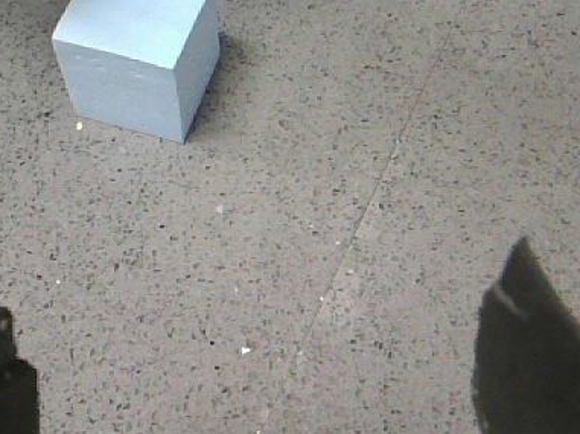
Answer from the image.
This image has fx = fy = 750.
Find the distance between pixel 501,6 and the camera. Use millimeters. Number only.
420

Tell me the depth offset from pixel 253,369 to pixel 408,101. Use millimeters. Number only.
66

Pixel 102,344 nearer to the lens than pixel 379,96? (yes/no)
Yes.

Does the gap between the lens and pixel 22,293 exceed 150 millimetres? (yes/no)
Yes.

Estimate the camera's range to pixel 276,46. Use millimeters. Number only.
399

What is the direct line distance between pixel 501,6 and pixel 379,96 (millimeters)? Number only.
95

